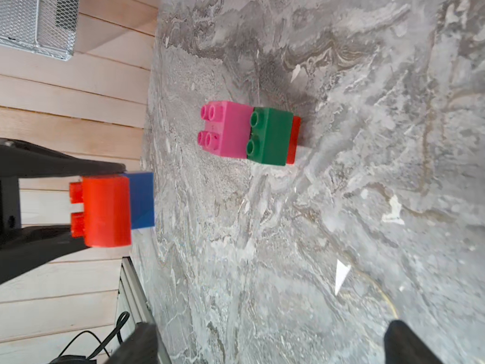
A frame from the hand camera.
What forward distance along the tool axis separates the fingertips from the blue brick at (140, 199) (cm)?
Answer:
Around 8.5 cm to go.
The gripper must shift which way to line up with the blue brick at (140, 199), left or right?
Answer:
Hmm, left.
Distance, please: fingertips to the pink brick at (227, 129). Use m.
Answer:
0.122 m, roughly.
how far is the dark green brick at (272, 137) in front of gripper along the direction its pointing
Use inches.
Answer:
Roughly 4.6 in ahead of the tips.
